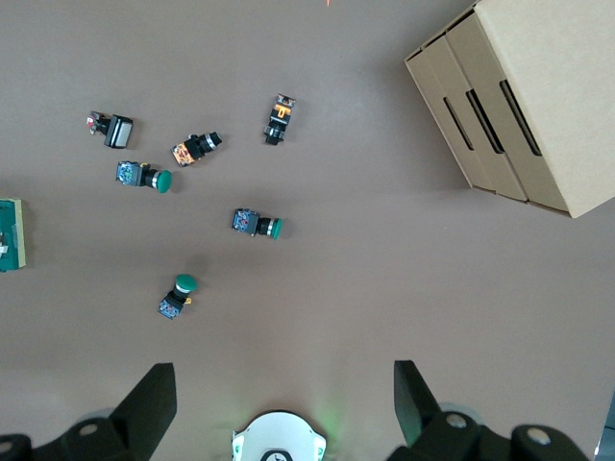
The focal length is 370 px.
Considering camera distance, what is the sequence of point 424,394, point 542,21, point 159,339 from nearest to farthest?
point 424,394
point 542,21
point 159,339

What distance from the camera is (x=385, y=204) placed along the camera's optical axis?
0.639 metres

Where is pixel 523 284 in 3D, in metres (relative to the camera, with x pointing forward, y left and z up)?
(0.681, -0.394, -0.097)

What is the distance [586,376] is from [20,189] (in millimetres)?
1105

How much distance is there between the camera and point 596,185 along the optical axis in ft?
1.251

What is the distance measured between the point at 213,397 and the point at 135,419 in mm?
683

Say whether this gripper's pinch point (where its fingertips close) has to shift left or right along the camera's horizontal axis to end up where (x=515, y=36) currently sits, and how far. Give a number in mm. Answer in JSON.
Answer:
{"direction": "right", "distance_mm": 204}

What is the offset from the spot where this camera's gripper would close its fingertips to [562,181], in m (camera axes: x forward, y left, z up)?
(0.216, -0.271, 0.112)

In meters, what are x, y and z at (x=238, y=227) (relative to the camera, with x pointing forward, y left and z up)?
(0.616, 0.117, 0.008)

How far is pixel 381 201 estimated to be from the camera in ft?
2.094

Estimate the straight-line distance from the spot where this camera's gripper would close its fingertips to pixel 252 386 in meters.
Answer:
0.620

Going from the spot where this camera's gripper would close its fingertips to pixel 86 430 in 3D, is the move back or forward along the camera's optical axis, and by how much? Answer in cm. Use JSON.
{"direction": "back", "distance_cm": 6.1}

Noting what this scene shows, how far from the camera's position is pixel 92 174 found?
0.618 metres

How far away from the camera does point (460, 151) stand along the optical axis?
1.925 feet

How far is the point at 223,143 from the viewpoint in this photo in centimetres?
60.9

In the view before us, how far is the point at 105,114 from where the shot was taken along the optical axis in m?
0.595

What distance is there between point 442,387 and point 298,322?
1.049 feet

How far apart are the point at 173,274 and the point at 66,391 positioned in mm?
337

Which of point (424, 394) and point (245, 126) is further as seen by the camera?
point (245, 126)

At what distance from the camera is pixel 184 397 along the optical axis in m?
0.729

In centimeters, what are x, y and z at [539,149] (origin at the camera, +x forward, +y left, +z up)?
(37.6, -23.4, 8.4)

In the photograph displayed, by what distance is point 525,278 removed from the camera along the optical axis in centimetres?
67.8

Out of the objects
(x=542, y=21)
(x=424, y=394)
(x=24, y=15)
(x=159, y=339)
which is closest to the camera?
(x=424, y=394)

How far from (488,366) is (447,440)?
2.402 ft

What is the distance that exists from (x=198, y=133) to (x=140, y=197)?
0.485 feet

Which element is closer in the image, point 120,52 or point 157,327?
point 120,52

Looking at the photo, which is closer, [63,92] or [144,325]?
[63,92]
